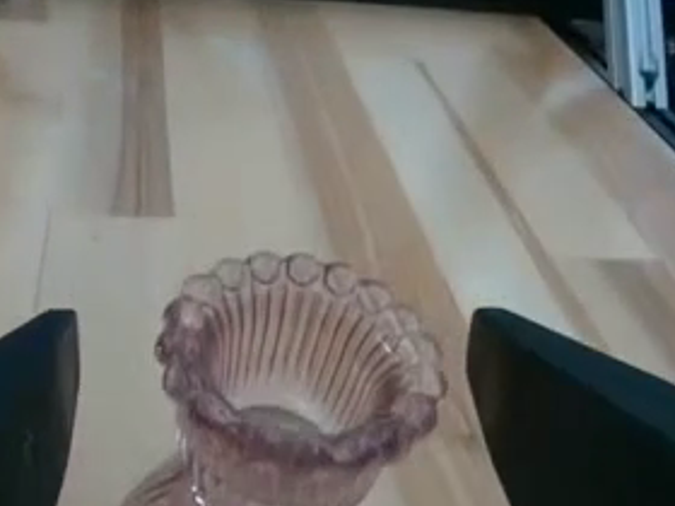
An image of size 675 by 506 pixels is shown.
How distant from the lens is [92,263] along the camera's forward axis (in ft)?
0.803

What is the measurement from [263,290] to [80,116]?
229 millimetres

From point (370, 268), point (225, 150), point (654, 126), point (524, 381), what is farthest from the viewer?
point (654, 126)

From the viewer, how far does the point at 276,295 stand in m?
0.114

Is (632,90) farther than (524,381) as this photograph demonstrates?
Yes

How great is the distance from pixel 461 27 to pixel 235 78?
0.160 m

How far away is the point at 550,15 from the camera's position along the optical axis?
19.35 inches

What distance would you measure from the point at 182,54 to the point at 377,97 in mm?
97

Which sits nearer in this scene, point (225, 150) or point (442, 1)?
point (225, 150)

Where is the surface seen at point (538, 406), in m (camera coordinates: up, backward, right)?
(-0.017, -0.094, 0.022)

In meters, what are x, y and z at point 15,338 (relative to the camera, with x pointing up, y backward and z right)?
(-0.010, -0.090, -0.039)

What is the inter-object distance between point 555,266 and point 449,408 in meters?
0.088

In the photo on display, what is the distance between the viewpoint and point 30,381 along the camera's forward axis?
3.17 inches

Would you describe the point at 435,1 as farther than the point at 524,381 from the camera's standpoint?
Yes

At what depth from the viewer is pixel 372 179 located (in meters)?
0.316

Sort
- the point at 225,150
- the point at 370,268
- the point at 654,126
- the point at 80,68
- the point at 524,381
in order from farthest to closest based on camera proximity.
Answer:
the point at 654,126 → the point at 80,68 → the point at 225,150 → the point at 370,268 → the point at 524,381

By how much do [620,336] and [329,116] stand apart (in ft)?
0.494

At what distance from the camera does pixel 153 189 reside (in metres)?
0.282

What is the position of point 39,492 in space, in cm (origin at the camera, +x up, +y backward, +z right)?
(-2.7, -8.6, -3.4)

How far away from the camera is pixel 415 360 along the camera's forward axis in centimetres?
10.4

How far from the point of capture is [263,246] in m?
0.269

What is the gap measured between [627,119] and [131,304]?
275 millimetres

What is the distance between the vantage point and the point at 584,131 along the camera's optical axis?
1.254 ft
